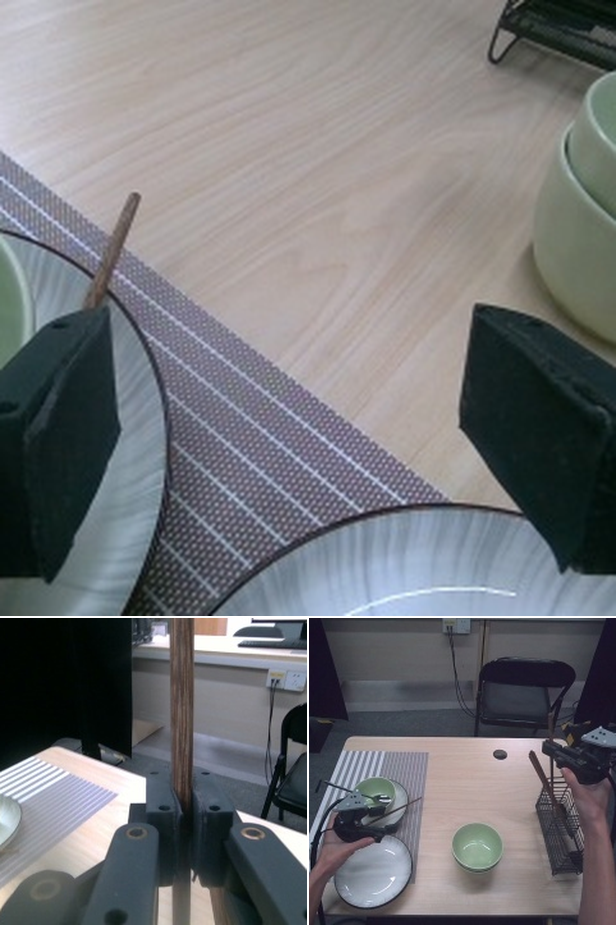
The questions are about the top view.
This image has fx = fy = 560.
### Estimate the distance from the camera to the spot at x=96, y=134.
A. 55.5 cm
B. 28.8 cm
B.

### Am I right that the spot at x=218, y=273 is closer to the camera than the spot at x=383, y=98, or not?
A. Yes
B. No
A.

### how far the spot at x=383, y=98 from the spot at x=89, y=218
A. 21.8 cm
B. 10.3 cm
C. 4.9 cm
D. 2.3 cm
A.

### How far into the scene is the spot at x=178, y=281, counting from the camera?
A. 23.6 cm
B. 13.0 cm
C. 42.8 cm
A.

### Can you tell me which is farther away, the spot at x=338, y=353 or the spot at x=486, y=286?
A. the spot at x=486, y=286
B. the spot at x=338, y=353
A.

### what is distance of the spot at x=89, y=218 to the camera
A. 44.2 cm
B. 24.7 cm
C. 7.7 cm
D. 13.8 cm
B.

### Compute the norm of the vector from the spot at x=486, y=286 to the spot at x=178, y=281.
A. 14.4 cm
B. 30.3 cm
A.

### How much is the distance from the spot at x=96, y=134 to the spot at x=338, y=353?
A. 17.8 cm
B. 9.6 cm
A.

